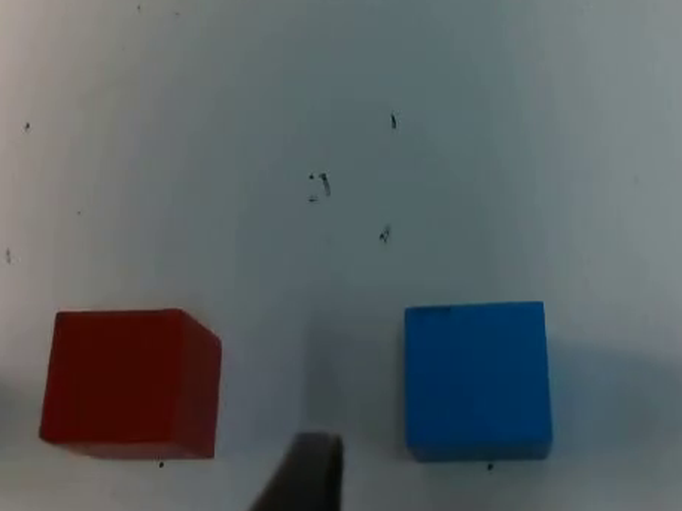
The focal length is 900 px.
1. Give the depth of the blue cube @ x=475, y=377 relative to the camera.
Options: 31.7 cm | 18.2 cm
31.7 cm
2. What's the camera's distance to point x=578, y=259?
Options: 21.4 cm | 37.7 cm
37.7 cm
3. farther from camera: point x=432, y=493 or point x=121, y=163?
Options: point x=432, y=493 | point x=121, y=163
point x=121, y=163
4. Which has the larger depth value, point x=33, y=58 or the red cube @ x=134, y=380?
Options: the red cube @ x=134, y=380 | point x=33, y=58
point x=33, y=58
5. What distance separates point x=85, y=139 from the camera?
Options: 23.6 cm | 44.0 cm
44.0 cm
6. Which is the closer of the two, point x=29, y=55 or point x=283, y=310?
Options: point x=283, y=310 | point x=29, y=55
point x=283, y=310
